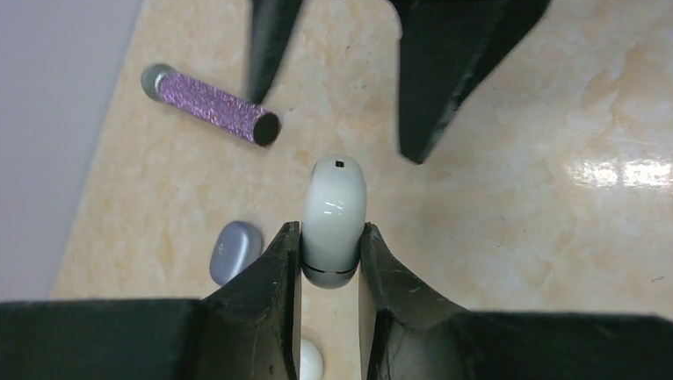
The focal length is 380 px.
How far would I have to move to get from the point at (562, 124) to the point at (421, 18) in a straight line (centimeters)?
17.0 centimeters.

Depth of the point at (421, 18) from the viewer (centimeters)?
13.7 centimeters.

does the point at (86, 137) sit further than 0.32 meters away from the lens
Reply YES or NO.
YES.

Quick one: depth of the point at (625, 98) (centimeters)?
24.0 centimeters.

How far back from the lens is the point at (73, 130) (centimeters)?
57.9 centimeters.

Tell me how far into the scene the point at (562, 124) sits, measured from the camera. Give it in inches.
10.0 inches.

